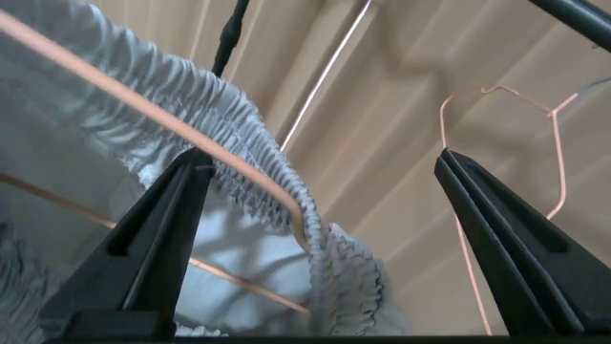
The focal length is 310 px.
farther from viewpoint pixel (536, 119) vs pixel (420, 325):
Pixel (420, 325)
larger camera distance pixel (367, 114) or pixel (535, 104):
Pixel (367, 114)
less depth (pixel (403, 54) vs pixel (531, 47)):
Pixel (531, 47)
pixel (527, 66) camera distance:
45.6 centimetres
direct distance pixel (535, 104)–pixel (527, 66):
5.9 centimetres
